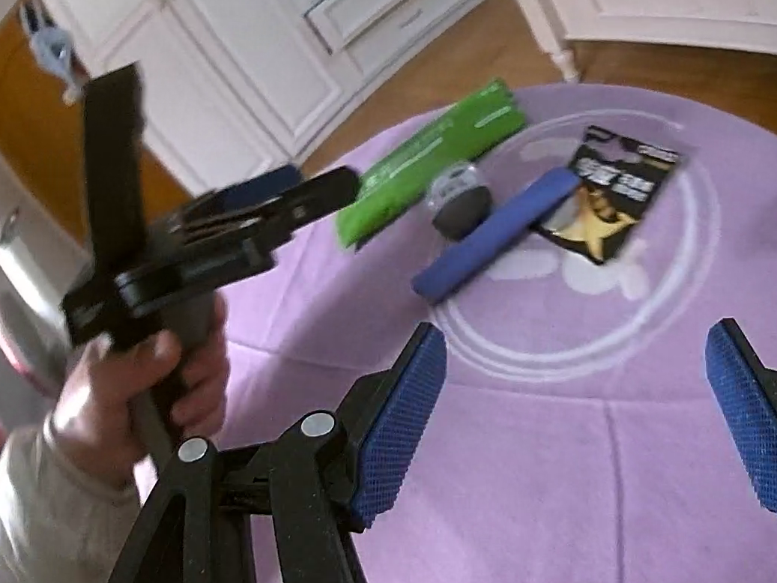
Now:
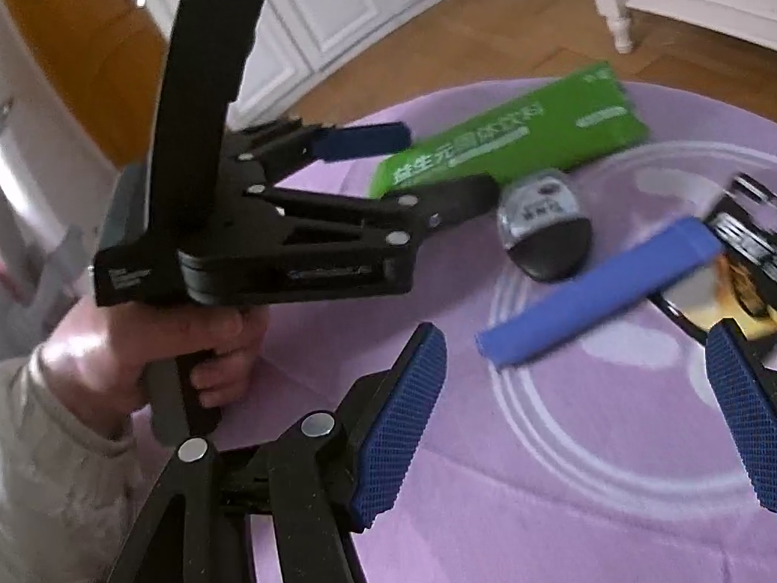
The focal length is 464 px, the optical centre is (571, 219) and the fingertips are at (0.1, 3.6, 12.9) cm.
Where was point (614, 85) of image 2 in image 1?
[503, 92]
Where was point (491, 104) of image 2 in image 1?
[417, 129]
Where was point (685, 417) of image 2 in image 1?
[564, 305]
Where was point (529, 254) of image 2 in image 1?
[446, 221]
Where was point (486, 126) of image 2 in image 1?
[414, 144]
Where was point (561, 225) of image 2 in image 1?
[465, 194]
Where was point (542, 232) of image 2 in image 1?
[452, 202]
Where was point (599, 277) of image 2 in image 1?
[494, 223]
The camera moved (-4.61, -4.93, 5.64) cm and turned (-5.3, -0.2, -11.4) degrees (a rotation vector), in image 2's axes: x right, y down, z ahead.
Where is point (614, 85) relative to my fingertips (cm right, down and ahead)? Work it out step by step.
In image 1: (503, 92)
Lens distortion: small
Corrected for the turn = (503, 92) rotated by (5.3, 0.2, 11.4) degrees = (534, 34)
Parallax in x = 534 - 614 = -80 px
Pixels from centre = 534 - 571 = -37 px
Depth = (focal length * move right - pixels from centre * move ahead) / parallax = (464 * (-4.61) - (-37) * 5.64) / (-80) = (-2139.04 - (-208.68)) / (-80) = -1930.36 / (-80) = 24.1 cm
Right of the camera: about 2.3 cm
Down from the camera: about -7.2 cm
Offset = (right, down, depth) - fingertips = (2.3, -7.2, 24.1) - (0.1, 3.6, 12.9) = (2.2, -10.8, 11.2) cm
Between the fingers? no
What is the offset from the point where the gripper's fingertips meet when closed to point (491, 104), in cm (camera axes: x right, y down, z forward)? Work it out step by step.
In image 1: (417, 129)
Lens distortion: too large to triangulate
Depth by eye: about 26.5 cm
Right of the camera: about -4.7 cm
Down from the camera: about -6.8 cm
Offset = (right, down, depth) - fingertips = (-4.7, -6.8, 26.5) - (0.1, 3.6, 12.9) = (-4.8, -10.4, 13.6) cm
Between the fingers? no
